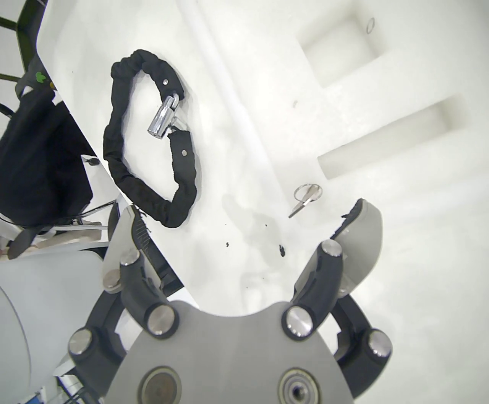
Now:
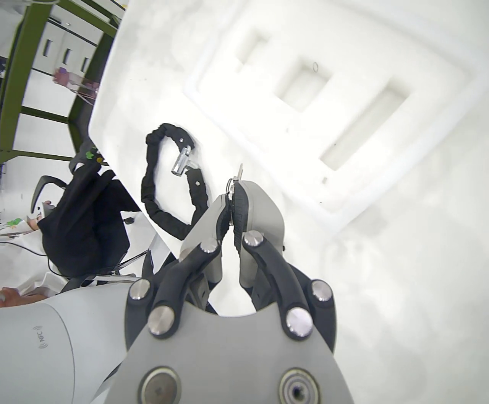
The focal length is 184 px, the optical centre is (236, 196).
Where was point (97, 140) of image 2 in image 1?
[46, 59]
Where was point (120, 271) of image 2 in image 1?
[83, 219]
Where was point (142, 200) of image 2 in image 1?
[104, 157]
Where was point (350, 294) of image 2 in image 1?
hidden
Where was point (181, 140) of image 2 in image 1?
[165, 82]
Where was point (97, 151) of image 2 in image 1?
[48, 74]
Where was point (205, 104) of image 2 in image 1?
[211, 32]
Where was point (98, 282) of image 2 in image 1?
[57, 232]
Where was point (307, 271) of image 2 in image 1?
hidden
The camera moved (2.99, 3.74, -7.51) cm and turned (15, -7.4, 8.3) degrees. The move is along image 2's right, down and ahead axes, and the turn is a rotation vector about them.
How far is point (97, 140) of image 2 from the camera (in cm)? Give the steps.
Same point in image 1: (46, 59)
Lens distortion: too large to triangulate
Estimated depth ≈ 54.5 cm
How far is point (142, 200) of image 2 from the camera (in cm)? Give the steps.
Same point in image 1: (104, 157)
Lens distortion: small
With the camera's turn undone = (104, 157) rotated by (-15, 7.4, -8.3) degrees = (137, 223)
Shift in y = 223 − 200 = 23 px
Pixels from centre = 223 − 196 = 27 px
Depth = (focal length × move down − pixels from centre × move ahead) / shift = (184 × 3.74 − 27 × (-7.51)) / 23 = (688.16 − (-202.77)) / 23 = 890.93 / 23 = 38.7 cm
